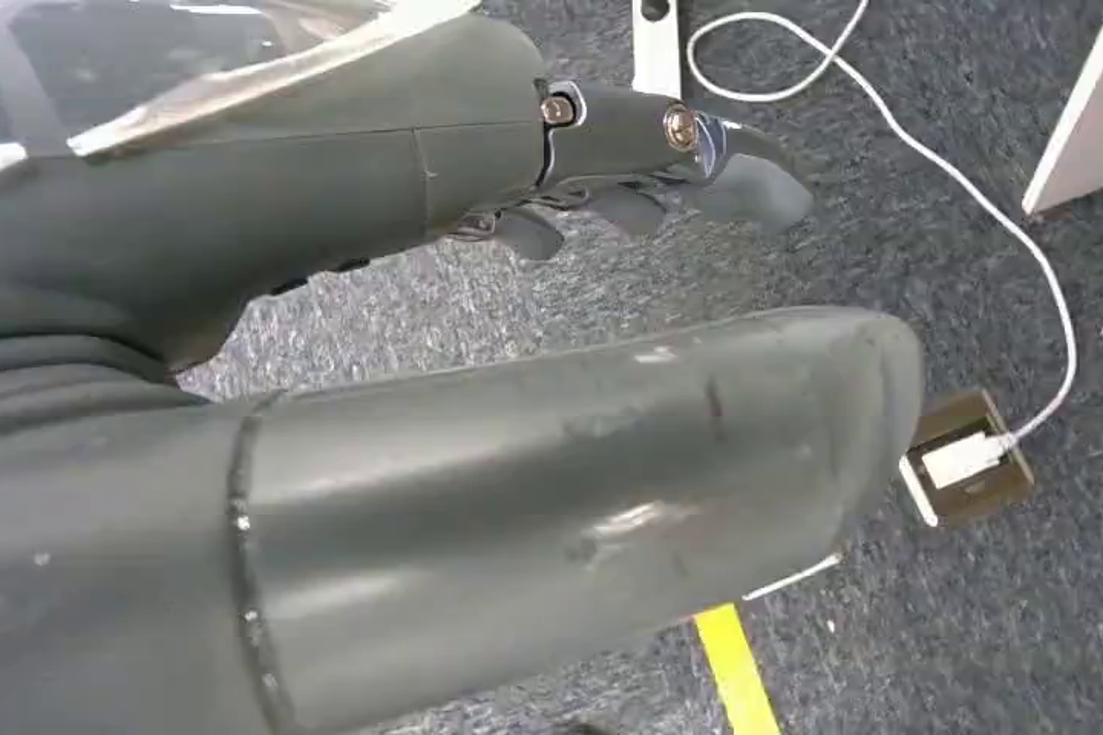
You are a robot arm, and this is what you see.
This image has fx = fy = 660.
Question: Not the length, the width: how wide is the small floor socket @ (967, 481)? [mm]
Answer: Approx. 101 millimetres.

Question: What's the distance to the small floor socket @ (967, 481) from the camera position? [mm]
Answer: Approx. 691 millimetres.

